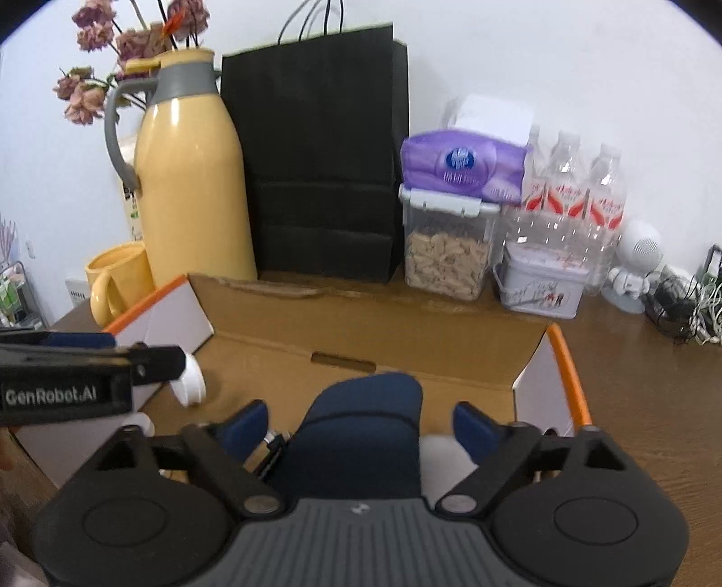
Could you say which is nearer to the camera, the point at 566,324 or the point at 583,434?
the point at 583,434

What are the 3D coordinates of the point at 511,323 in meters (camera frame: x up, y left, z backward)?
(0.002, -0.109, -0.228)

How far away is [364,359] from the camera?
0.939 feet

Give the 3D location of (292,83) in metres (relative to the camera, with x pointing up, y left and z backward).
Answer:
(0.299, 0.086, -0.330)

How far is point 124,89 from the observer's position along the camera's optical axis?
8.16 inches

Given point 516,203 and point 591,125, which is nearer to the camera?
point 516,203

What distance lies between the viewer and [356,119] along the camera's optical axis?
331 mm

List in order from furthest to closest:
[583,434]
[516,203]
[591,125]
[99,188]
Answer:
1. [99,188]
2. [591,125]
3. [516,203]
4. [583,434]

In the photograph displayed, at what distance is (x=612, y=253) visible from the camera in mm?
373

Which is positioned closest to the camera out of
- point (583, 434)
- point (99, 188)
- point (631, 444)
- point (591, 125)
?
point (583, 434)

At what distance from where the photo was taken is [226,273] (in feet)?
1.190

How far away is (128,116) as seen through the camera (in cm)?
50.4

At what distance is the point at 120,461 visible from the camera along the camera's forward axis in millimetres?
68

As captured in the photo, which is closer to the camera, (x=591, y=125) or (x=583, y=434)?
(x=583, y=434)

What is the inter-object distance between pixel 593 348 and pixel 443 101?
0.372 metres

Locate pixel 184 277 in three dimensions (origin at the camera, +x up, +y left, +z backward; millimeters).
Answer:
(46, 169, -286)

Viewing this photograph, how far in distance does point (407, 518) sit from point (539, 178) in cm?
44.5

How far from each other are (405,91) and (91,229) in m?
0.925

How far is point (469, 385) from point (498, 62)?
1.390 ft

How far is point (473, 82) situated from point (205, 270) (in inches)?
16.77

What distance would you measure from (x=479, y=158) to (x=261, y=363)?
287mm

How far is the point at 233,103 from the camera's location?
1.181 ft

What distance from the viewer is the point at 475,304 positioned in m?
0.384
